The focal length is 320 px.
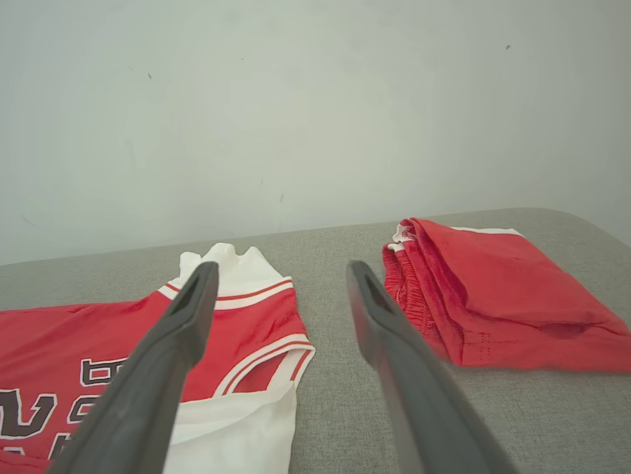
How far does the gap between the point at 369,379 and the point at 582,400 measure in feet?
0.466

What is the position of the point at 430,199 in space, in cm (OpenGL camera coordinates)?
(20.8, 6.8, -60.6)

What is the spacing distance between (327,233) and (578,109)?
1.503ft

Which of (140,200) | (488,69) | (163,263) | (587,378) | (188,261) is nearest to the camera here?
(587,378)

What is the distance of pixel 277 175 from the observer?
0.586 metres

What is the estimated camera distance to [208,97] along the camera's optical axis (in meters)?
0.520

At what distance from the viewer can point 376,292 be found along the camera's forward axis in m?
0.092

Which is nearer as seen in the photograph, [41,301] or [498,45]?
[41,301]

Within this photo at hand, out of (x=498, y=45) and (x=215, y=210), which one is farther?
(x=215, y=210)

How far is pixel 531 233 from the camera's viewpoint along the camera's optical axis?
420mm

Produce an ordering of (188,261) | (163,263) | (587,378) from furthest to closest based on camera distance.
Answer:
1. (163,263)
2. (188,261)
3. (587,378)

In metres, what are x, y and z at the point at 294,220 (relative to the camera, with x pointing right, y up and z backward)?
(-0.043, 0.031, -0.630)

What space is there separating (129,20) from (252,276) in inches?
17.56

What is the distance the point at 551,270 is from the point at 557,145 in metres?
0.380

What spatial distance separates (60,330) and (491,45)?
0.673 m

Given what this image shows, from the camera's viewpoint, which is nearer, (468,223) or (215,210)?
(468,223)

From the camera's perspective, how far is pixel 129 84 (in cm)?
50.7

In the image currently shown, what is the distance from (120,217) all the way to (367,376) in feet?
1.961

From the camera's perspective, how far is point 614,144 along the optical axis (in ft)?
1.815

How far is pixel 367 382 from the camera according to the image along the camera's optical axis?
0.792ft

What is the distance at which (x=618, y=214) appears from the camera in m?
0.615

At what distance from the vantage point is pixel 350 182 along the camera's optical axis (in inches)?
23.31

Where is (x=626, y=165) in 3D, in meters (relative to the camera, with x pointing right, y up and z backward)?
(0.535, 0.123, -0.569)
